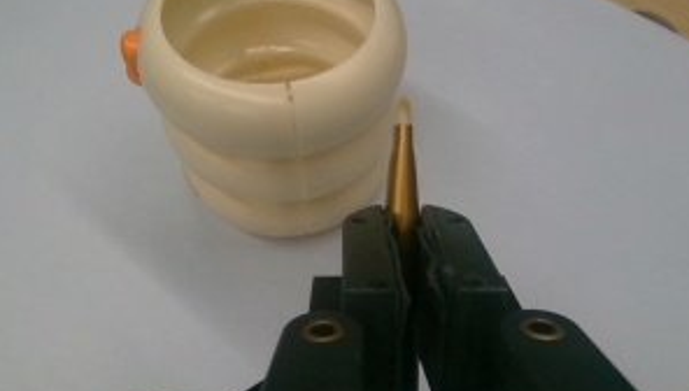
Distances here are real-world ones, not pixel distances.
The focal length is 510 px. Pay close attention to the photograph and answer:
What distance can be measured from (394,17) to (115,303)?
0.175m

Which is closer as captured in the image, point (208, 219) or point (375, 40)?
point (375, 40)

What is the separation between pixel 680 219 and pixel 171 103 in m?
0.257

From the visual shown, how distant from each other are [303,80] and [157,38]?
0.178ft

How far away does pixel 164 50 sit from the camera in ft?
0.580

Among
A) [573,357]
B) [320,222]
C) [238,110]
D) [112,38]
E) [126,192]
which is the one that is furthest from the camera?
[112,38]

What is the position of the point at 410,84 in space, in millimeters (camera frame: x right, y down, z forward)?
(40, -66, 305)

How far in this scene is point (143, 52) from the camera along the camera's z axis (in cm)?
18.1

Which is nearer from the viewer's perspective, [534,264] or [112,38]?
[534,264]

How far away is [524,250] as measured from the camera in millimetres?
251

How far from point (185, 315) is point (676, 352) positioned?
0.228m

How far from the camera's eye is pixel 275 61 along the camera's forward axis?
25.9 cm

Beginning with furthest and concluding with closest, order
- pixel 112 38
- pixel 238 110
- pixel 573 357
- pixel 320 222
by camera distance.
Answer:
pixel 112 38
pixel 320 222
pixel 238 110
pixel 573 357

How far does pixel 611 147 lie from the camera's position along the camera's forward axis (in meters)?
0.285

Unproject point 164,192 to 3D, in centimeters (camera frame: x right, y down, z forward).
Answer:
(-9.2, -0.2, 26.3)

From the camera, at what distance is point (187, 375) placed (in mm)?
217

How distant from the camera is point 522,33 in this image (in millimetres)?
330

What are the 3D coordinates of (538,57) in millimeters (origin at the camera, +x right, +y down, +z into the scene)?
(123, -88, 320)

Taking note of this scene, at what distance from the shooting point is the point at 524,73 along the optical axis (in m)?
0.312

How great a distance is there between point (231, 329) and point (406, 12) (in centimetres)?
23.1

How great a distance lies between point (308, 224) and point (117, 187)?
10.6 centimetres

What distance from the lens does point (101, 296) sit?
23.4 cm

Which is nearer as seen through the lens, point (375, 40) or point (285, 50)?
point (375, 40)
